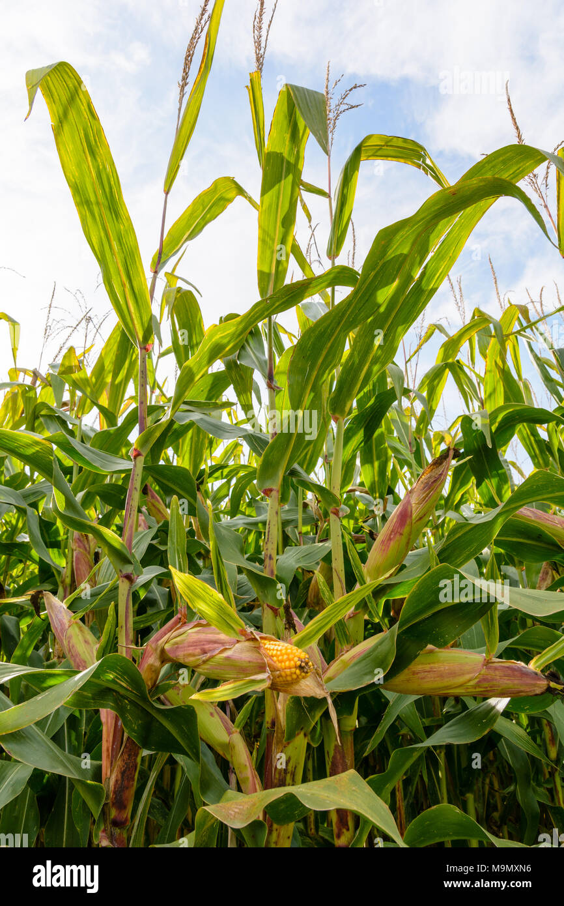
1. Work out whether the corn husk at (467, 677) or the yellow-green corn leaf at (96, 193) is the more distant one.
yellow-green corn leaf
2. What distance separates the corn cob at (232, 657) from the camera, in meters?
0.812
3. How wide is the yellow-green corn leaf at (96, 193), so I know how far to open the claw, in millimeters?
78
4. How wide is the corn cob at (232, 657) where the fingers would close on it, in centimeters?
6.4
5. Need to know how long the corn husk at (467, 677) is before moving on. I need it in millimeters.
237
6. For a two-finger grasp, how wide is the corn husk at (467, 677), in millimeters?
59
